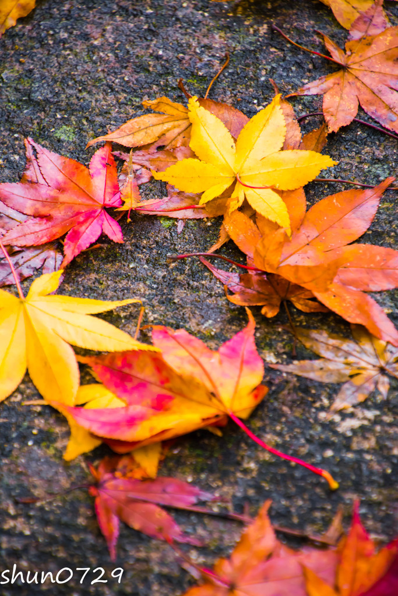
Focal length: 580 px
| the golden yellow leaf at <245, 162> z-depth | 20.8 cm |
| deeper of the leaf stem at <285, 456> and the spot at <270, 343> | the spot at <270, 343> |
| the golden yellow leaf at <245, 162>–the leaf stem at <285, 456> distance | 10.4 cm |
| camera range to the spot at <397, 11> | 27.2 cm |
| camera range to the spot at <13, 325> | 18.2 cm |
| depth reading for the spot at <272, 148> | 20.7 cm |
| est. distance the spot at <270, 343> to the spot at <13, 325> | 8.3 cm |
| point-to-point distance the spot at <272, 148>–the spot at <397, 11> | 12.4 cm |
